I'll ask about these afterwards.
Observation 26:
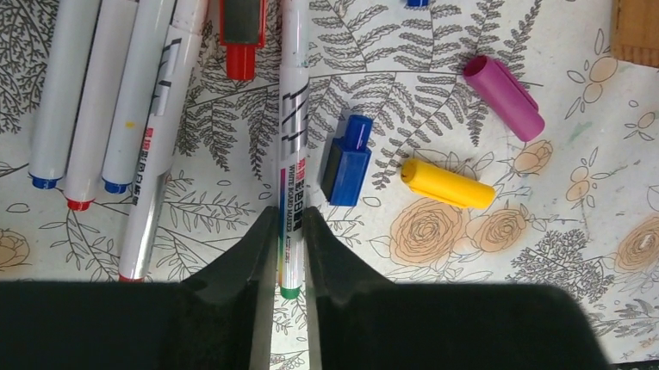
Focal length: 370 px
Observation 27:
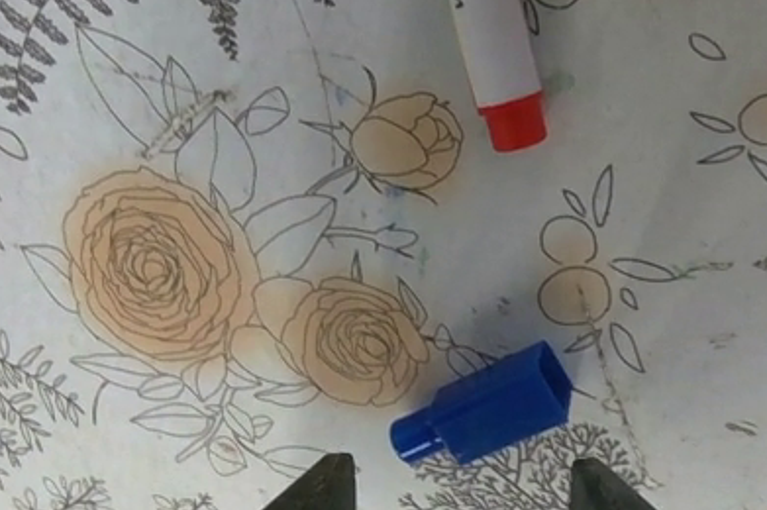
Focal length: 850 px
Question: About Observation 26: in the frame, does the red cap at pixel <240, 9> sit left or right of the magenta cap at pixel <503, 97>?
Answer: left

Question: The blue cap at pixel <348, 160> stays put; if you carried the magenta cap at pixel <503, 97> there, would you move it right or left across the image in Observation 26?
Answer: left

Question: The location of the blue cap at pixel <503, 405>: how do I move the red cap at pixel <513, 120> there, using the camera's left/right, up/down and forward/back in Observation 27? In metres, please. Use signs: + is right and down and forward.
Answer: (-0.001, +0.044, +0.019)

